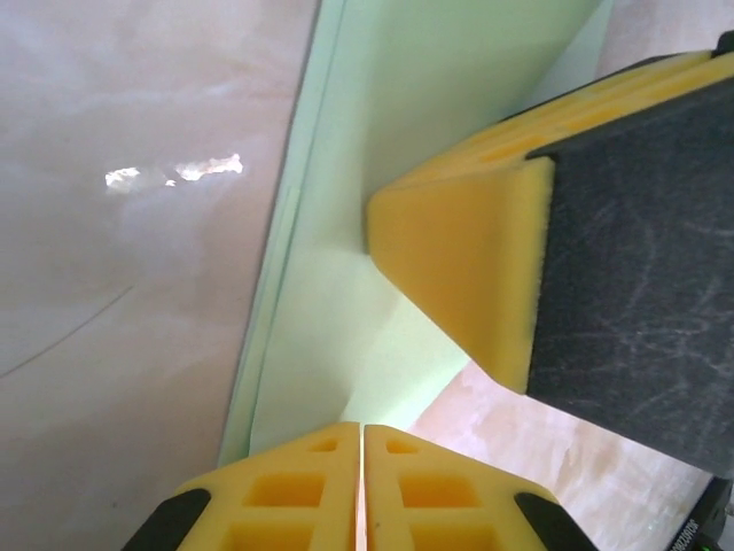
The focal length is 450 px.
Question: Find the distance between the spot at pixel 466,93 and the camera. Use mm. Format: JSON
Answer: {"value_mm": 101}

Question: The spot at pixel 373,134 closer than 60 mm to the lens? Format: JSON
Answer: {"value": false}

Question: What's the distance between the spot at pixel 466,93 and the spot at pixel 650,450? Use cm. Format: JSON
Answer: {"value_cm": 24.1}

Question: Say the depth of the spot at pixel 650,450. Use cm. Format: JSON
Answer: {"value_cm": 24.6}

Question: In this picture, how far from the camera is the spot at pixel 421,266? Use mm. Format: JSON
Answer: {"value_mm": 75}

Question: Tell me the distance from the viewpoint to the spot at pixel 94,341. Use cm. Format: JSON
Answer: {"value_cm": 6.5}

